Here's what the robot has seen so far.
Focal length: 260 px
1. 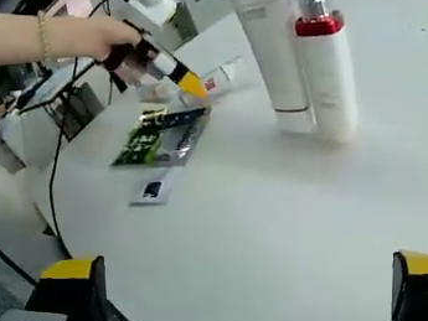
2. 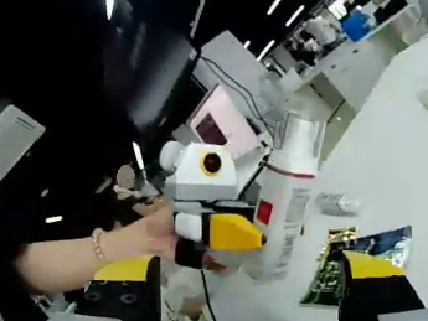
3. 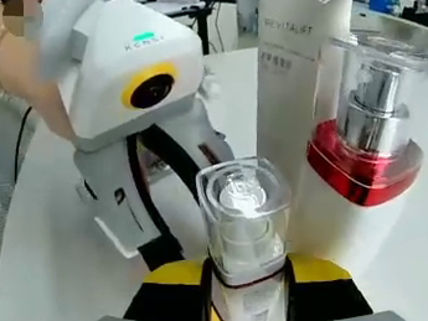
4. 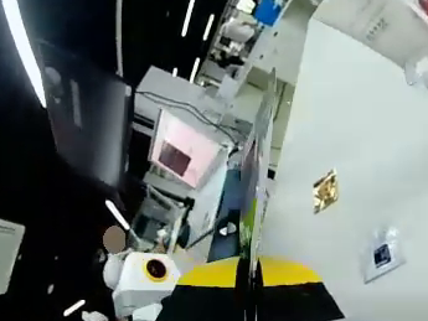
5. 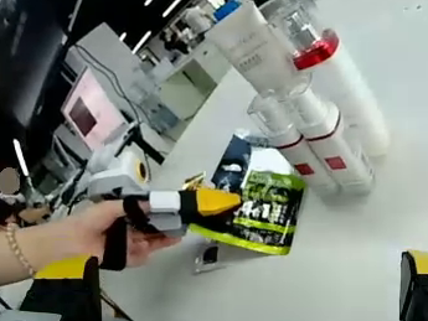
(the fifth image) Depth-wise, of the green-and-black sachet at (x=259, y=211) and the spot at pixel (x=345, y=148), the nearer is the spot at pixel (x=345, y=148).
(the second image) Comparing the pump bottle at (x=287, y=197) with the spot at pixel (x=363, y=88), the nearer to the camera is the pump bottle at (x=287, y=197).
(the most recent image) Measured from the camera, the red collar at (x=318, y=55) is 17.4 cm away.
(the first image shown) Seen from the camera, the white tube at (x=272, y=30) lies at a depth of 21.3 cm.
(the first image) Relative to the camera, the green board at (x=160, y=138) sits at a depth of 40.1 cm.
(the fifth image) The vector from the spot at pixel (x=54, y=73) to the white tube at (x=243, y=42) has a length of 71.4 cm.
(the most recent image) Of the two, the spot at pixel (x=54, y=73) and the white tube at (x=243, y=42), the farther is the spot at pixel (x=54, y=73).
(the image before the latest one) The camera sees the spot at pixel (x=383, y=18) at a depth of 14.2 cm.
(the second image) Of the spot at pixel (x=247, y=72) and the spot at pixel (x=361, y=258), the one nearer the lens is the spot at pixel (x=361, y=258).
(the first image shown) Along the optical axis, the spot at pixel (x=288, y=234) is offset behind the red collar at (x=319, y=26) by 3.2 cm.
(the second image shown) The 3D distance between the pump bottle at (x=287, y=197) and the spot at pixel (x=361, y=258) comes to 6.7 cm.
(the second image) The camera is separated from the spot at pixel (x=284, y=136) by 15.9 cm.
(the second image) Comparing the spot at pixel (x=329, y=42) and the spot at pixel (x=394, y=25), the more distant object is the spot at pixel (x=329, y=42).
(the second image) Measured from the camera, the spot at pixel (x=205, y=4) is 350.1 cm away.
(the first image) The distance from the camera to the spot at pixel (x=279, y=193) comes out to 24.0 cm.
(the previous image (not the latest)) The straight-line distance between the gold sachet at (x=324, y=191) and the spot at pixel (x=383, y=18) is 32.4 cm.
